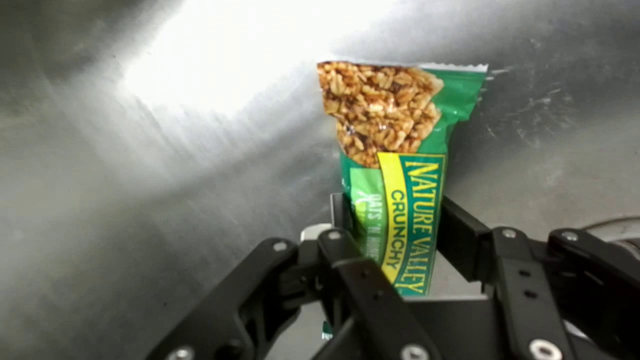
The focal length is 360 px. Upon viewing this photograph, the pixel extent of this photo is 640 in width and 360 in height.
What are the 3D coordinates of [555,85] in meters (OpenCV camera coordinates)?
(0.097, -0.038, 0.152)

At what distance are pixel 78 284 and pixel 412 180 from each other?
0.13m

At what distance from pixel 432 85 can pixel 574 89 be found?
0.07 meters

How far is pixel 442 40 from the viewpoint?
0.15 m

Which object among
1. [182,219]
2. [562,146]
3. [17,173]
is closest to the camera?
[17,173]

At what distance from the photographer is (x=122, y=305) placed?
0.481ft

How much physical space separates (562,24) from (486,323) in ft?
0.41

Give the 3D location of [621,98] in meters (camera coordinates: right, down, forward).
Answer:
(0.122, -0.032, 0.150)

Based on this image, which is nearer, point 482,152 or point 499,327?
point 499,327

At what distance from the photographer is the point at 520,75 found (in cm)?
15.3

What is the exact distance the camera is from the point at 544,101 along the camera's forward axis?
155 mm

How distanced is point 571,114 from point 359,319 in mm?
135

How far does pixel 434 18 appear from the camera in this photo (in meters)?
0.15

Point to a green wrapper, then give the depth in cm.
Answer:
(395, 165), 13.7 cm

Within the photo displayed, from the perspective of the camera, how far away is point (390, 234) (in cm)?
14.6

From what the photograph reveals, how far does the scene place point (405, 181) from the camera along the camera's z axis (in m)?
0.14

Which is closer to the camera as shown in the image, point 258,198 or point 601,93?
point 601,93

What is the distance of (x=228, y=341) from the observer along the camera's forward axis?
3.23 inches
